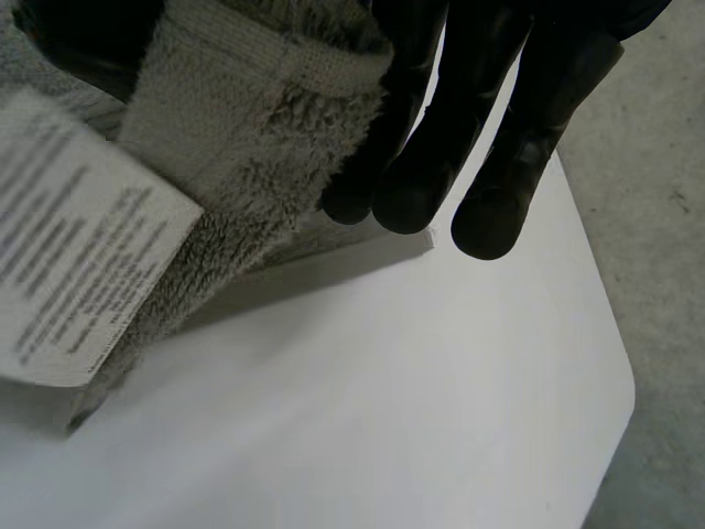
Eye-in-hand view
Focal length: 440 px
- Let me know the depth of the point at (x=335, y=463).
- 23 cm
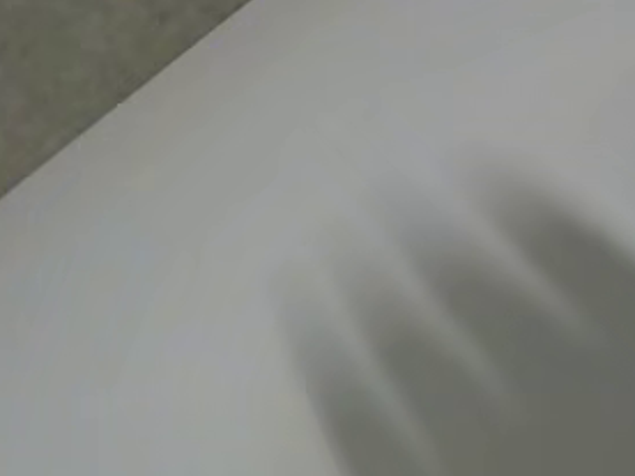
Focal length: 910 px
- Let me know the depth of the point at (x=392, y=90).
- 44 cm
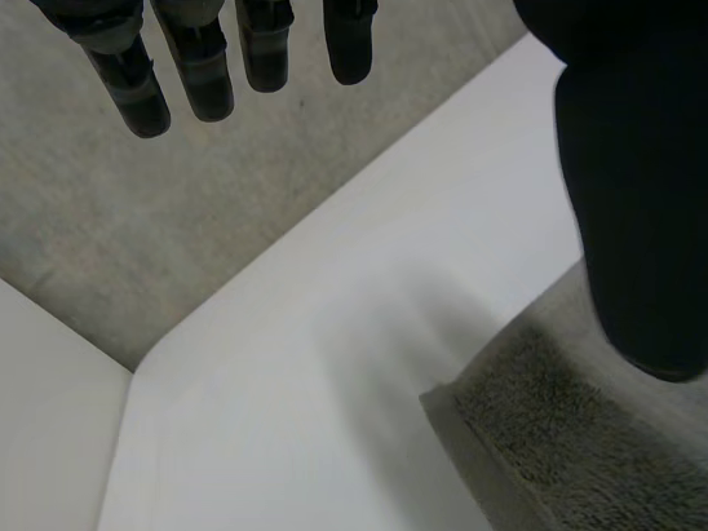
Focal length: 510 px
- Let me know the depth of the point at (x=259, y=160).
- 56 cm
